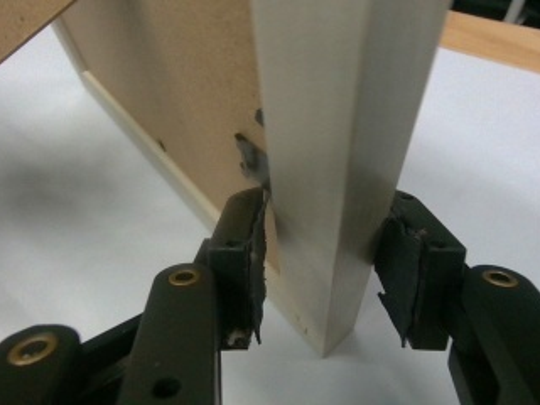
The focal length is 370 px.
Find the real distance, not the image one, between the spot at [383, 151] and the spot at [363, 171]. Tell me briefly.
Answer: Around 5 mm, point to point.
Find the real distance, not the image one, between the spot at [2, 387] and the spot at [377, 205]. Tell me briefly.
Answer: Around 69 mm, point to point.
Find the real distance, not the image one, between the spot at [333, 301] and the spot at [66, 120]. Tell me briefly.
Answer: Around 235 mm, point to point.
